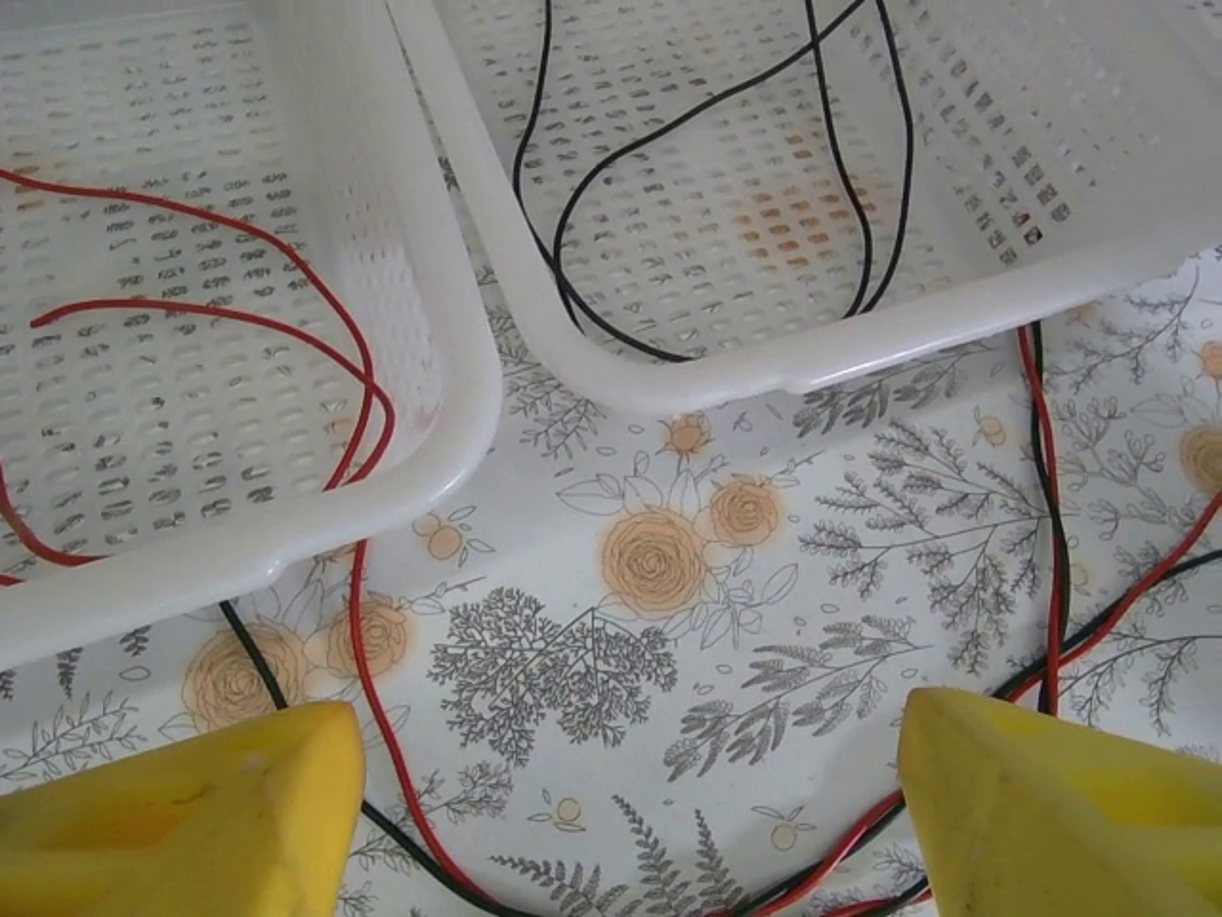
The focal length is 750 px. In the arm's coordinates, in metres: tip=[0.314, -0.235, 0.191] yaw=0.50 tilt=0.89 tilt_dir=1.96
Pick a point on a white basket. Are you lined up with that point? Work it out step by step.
White basket: at (172, 447)
Where the gripper would land if lowered straight down: (562, 777)
Gap right in the image ≈ -0.146 m
Gap up in the image ≈ 0.112 m
Image right, in the arm's axes = (cos(yaw), sin(yaw)) = (cos(0.50), sin(0.50)) = (0.878, 0.479)
Image up, in the arm's axes = (-sin(yaw), cos(yaw)) = (-0.479, 0.878)
Move = gap right · image right + gap up · image up = -0.146 · (0.878, 0.479) + 0.112 · (-0.479, 0.878) = (-0.182, 0.028) m
New position = tip + move = (0.314, -0.235) + (-0.182, 0.028) = (0.132, -0.207) m
Distance to move = √((-0.182)² + 0.028²) = 0.184 m
Lined up (within 0.02 m)? 0.184 ≥ 0.02, so no
